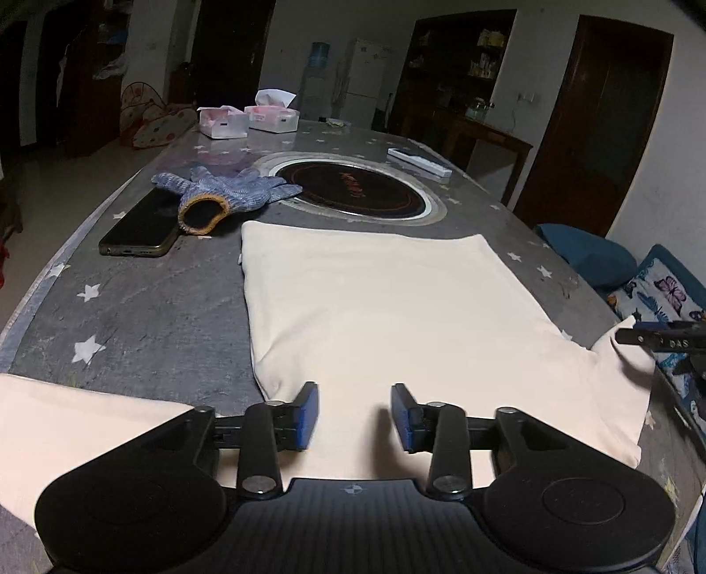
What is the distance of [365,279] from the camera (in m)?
0.27

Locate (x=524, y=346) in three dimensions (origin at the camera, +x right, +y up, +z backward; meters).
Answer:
(0.145, -0.031, -0.253)

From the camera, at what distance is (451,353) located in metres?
0.23

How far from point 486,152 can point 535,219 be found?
85.7 centimetres

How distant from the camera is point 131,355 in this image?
0.17 meters

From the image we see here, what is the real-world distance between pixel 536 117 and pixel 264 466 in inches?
112.35

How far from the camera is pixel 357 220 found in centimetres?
38.2

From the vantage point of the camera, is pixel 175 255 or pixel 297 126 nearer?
pixel 175 255

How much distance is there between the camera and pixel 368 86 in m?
3.71

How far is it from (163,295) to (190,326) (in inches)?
1.68

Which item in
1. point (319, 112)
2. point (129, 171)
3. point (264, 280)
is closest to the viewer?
point (264, 280)

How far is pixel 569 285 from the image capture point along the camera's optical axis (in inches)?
15.80

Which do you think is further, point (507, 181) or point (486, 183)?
point (486, 183)

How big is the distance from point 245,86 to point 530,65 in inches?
143.87

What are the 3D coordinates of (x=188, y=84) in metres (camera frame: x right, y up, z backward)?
(-2.150, 2.912, -3.077)

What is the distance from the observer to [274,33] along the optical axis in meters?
3.22

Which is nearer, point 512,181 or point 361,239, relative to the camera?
point 361,239

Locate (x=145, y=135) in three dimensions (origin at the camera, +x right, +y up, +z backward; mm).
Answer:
(-2043, 1702, -2370)

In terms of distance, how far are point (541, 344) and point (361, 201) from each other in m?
0.30

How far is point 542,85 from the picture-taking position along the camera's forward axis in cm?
181.5

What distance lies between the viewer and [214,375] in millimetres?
178

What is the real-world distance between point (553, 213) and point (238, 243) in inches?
97.27

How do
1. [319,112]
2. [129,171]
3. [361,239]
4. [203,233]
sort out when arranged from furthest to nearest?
[319,112]
[129,171]
[361,239]
[203,233]
